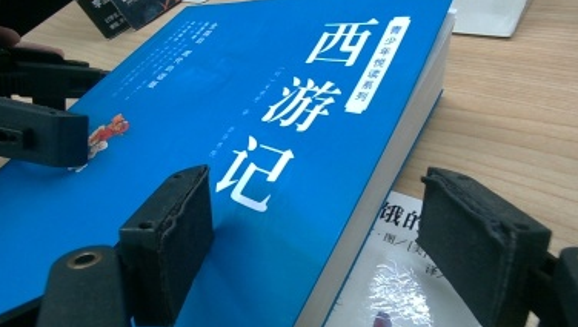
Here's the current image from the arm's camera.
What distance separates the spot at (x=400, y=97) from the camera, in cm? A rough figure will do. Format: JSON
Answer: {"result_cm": 11}
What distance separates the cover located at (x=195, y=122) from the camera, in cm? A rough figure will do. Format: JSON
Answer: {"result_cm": 13}
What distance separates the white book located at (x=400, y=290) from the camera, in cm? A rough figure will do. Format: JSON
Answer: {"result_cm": 11}
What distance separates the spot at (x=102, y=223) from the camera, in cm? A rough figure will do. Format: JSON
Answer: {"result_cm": 11}
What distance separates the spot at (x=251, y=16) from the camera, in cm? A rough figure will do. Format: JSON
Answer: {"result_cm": 17}
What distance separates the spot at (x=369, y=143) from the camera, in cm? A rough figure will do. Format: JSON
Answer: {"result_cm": 10}
